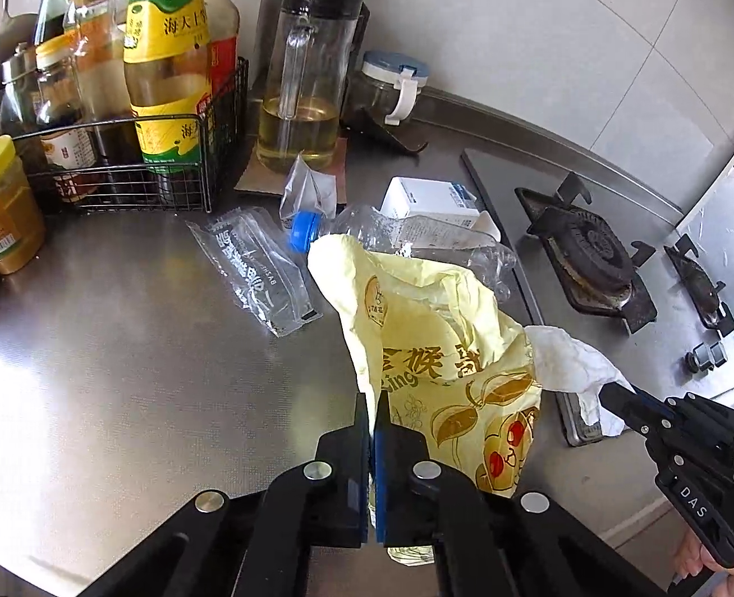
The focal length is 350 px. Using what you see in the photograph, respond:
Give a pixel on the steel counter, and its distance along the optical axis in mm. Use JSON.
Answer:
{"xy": [120, 375], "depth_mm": 176}

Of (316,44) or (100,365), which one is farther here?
(316,44)

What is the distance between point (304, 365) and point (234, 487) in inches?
3.47

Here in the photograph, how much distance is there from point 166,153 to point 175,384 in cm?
17.2

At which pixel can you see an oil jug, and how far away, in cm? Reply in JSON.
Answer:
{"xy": [306, 83], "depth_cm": 24.1}

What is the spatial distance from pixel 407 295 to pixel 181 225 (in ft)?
0.717

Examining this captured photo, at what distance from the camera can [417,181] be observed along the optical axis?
0.939 ft

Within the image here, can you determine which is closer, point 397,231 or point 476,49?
point 397,231

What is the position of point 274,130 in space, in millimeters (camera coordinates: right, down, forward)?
(-84, -154, 282)

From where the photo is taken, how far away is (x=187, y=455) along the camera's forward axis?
163 millimetres

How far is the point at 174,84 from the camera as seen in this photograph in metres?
0.179

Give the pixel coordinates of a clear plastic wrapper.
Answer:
(255, 274)

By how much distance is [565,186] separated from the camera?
419mm

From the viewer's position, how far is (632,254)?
0.381 metres

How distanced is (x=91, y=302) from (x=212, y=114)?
0.173 meters

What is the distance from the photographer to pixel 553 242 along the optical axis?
354mm

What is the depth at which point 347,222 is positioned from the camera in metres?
0.233

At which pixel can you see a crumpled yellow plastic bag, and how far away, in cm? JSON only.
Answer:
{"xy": [446, 347], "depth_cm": 13.7}

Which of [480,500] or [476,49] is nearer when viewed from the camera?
[480,500]

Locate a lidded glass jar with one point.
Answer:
(390, 89)

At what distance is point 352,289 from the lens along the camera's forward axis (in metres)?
0.111

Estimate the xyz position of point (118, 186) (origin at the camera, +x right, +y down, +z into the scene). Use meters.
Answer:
(-0.219, -0.102, 0.235)
